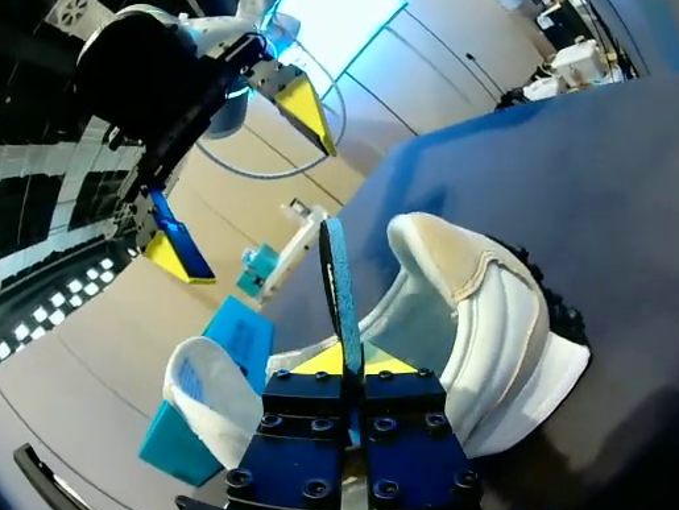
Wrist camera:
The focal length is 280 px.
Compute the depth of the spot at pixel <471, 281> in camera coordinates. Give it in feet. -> 0.3
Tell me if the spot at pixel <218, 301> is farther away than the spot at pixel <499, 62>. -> Yes
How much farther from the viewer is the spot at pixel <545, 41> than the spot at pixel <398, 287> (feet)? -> 4.5
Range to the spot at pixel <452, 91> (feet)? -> 6.0
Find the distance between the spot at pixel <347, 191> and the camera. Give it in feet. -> 7.1
